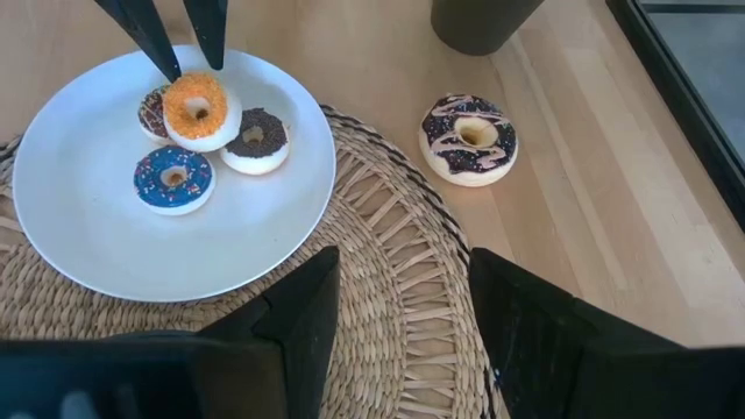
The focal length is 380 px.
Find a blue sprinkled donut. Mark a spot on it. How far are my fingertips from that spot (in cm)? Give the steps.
Where the fingertips would meet: pixel (409, 275), depth ≈ 10.9 cm
Blue sprinkled donut: pixel (175, 175), depth ≈ 24.5 cm
Ahead = object depth - fingertip depth = 24.5 - 10.9 = 13.6 cm
Right of the fingertips ≈ -13.9 cm
Down from the fingertips ≈ -4.2 cm
Distance = √(ahead² + right² + down²) = √(13.6² + (-13.9)² + (-4.2)²) = 19.9 cm
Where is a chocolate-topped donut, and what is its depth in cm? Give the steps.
Location: (467, 133)
Edge pixels: (433, 106), (502, 175)
Span in pixels = √((502 - 433)² + (175 - 106)²) = 98 px
True span ≈ 7.8 cm
Distance = focal length × true span / span in pixels = 380 × 7.8 / 98 = 30.2 cm
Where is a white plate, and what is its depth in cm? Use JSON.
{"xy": [146, 256], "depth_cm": 23.9}
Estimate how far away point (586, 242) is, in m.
0.315
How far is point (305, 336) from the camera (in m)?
0.071
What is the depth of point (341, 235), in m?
0.274
